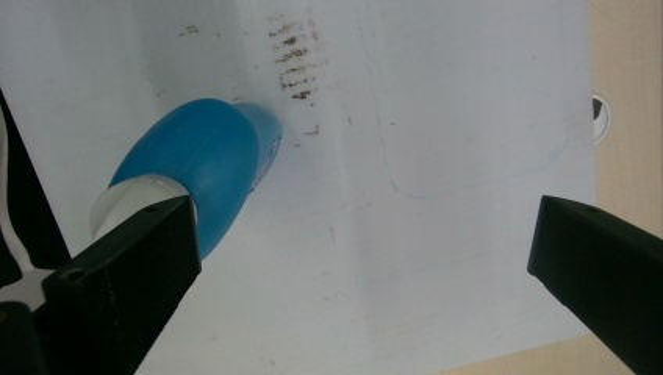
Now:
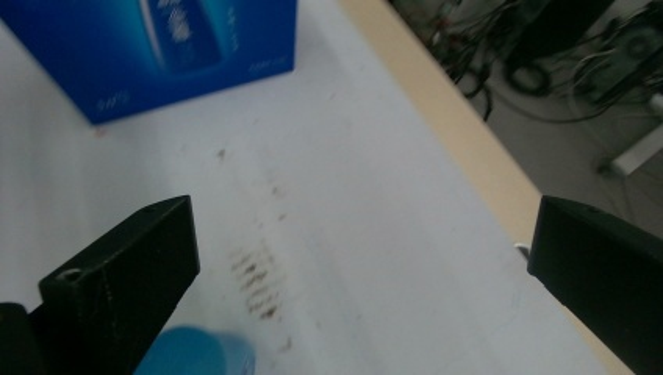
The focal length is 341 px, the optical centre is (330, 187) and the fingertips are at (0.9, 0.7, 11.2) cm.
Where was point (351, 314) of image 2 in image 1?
[385, 119]
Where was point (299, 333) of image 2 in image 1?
[329, 123]
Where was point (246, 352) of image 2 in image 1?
[274, 131]
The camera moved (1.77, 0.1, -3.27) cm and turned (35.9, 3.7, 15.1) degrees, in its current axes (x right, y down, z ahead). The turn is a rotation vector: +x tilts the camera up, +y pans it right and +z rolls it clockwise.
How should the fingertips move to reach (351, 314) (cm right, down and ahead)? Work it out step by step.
Same point in image 1: (385, 119)
Lens distortion: small
Without the rotation = (385, 119) rotated by (-35.9, -3.7, -15.1) degrees = (374, 330)
Disparity in x = 374 − 351 = 23 px
Pixels from centre = 374 − 330 = 44 px
Depth = (focal length × move right − pixels from centre × move ahead) / disparity = (341 × 1.77 − 44 × (-3.27)) / 23 = (603.57 − (-143.88)) / 23 = 747.45 / 23 = 32.5 cm
Right of the camera = (x − centre x) × depth / focal length = (351 − 330) × 32.5 / 341 = 2.0 cm
Down from the camera = (y − centre y) × depth / focal length = (314 − 187) × 32.5 / 341 = 12.1 cm
Offset = (right, down, depth) − fingertips = (2.0, 12.1, 32.5) − (0.9, 0.7, 11.2) = (1.1, 11.4, 21.3) cm
Between the fingers? no
